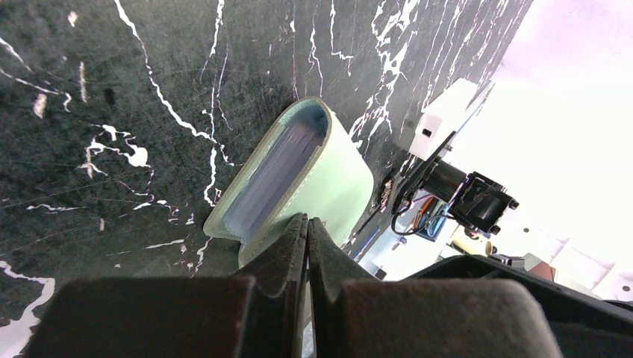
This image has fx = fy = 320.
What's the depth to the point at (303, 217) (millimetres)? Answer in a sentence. Along the camera's viewing axis, the point at (303, 217) is 137mm out.
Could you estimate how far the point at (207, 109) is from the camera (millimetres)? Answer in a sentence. The estimated depth of the point at (207, 109) from the camera is 105mm.
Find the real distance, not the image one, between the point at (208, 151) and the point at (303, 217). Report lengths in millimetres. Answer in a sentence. The distance separating the point at (208, 151) and the point at (303, 217) is roughly 47mm.
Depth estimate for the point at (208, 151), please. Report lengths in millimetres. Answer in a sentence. From where the picture was taken, the point at (208, 151) is about 116mm away.
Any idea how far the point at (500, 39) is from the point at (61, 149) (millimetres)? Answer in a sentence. Taking depth into account, the point at (500, 39) and the point at (61, 149) are 579mm apart.
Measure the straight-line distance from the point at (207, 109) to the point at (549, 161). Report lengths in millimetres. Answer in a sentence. The Euclidean distance from the point at (207, 109) to the point at (549, 161) measures 833mm.
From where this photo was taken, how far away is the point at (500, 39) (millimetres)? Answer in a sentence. The point at (500, 39) sits 487mm from the camera.
